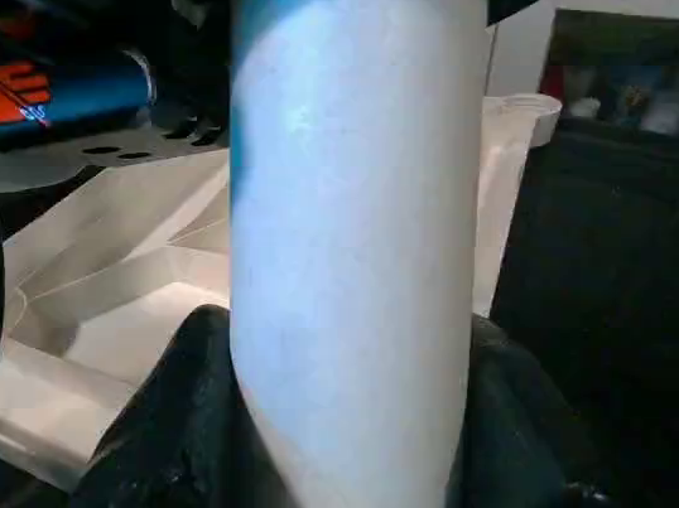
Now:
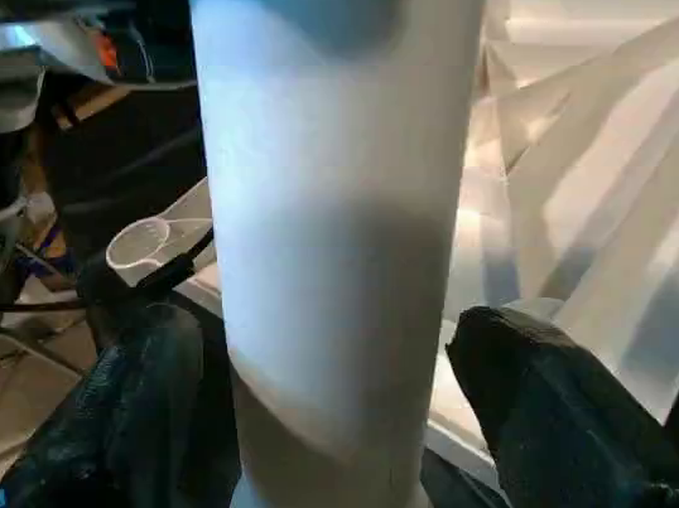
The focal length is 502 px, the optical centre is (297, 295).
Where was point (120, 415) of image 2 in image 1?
on the gripper
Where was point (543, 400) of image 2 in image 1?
on the gripper
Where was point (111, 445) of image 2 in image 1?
on the gripper
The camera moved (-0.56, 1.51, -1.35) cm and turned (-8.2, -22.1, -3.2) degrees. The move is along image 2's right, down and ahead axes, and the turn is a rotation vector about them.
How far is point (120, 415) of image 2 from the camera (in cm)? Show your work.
Match in image 1: it moves with the camera, so can't triangulate
Depth by eye ≈ 6.4 cm
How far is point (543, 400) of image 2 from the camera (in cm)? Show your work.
Match in image 1: it moves with the camera, so can't triangulate
Depth by eye ≈ 7.3 cm
